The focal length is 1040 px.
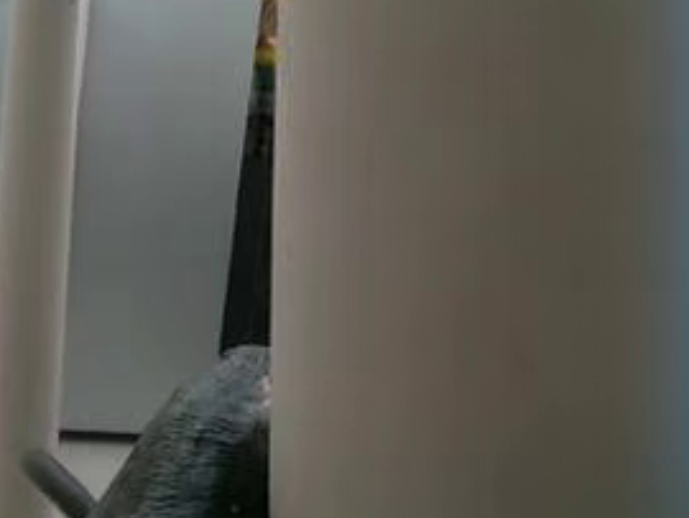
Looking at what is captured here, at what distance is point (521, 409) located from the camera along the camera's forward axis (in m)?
0.061

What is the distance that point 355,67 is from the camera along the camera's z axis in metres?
0.061

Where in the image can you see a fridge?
(159, 98)

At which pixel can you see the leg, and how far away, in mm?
[516,276], 60 mm

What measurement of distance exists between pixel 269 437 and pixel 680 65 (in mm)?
38

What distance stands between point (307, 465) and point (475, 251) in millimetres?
18

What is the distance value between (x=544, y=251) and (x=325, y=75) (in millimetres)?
17

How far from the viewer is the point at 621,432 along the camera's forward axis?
61 millimetres

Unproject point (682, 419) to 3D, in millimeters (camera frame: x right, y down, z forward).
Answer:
(20, 10, 62)

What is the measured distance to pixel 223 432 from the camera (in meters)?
0.075

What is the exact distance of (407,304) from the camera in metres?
0.062

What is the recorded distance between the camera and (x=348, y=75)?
0.203 feet

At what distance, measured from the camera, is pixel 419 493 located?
0.206 ft

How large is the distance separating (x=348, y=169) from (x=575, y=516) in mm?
25

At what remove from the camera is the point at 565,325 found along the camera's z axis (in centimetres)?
6.0

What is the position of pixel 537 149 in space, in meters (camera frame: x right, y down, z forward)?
(0.011, -0.006, 0.059)
